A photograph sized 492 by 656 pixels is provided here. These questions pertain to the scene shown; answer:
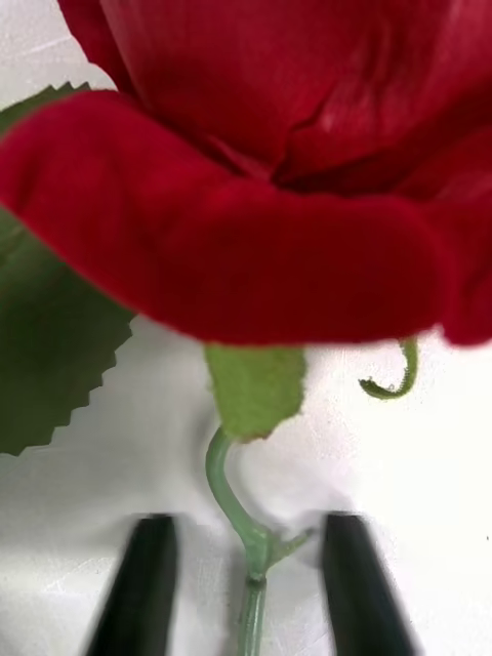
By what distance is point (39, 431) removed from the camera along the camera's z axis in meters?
0.097

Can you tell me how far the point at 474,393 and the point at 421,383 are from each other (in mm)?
12

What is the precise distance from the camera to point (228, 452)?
0.096m

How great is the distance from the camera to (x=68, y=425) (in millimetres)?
96

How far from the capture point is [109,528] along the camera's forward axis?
0.102m

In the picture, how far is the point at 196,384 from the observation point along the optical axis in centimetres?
9.2

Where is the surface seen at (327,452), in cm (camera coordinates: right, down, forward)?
(2.0, 2.9, 9.5)

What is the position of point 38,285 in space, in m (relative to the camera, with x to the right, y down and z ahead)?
(-0.044, -0.010, 0.087)

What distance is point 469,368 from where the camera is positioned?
8.9 centimetres

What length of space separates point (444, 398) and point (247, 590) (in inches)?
2.77

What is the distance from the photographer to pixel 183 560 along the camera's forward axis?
10.3 centimetres

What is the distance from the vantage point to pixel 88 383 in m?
0.092

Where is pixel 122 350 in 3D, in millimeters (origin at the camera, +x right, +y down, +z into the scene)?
(-27, 5, 91)

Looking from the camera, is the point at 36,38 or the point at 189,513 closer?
the point at 36,38

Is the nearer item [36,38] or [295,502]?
[36,38]

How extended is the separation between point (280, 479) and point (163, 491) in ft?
0.094

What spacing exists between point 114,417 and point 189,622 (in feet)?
0.202

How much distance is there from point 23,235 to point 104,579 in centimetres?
8.9

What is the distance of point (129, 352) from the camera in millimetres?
91

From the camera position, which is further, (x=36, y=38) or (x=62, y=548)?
(x=62, y=548)
